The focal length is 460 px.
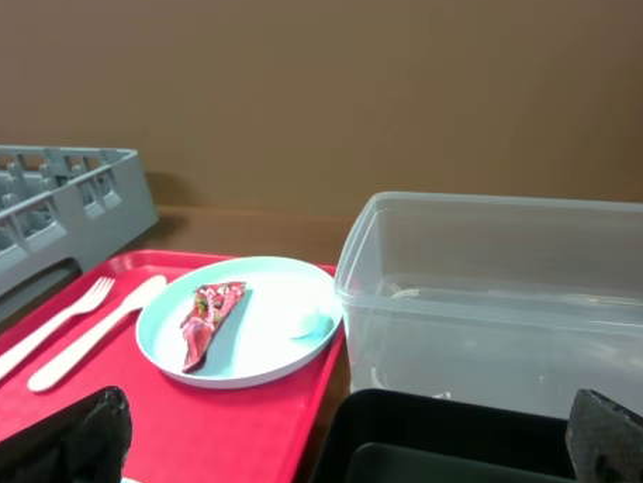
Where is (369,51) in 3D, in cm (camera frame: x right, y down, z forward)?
(5.7, -22.4, 53.4)

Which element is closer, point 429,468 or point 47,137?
point 429,468

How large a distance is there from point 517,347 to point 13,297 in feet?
1.508

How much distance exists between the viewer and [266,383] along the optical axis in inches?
14.20

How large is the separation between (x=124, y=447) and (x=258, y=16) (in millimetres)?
555

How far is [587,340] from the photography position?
24.6 centimetres

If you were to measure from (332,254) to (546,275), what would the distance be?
236mm

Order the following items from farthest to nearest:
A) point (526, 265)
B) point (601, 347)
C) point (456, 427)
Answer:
point (526, 265), point (456, 427), point (601, 347)

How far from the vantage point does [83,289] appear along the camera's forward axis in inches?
19.41

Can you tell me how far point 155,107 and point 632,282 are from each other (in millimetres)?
615

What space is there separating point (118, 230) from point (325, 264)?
0.890 feet

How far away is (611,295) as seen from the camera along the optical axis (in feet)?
1.352

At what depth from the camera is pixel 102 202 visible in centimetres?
56.5

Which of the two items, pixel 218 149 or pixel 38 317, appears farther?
pixel 218 149

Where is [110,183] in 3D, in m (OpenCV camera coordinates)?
(-0.260, -0.072, 0.580)

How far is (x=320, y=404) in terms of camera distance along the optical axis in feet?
1.062

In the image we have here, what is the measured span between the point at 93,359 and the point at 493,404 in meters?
0.325

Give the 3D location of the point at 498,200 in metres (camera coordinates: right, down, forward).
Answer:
(0.161, -0.037, 0.403)

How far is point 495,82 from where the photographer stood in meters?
0.510

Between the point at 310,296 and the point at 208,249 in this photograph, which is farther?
the point at 208,249

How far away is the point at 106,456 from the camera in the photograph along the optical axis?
0.089 meters

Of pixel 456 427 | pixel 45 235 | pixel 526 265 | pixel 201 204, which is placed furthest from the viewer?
pixel 201 204

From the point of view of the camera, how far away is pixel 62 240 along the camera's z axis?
510 millimetres
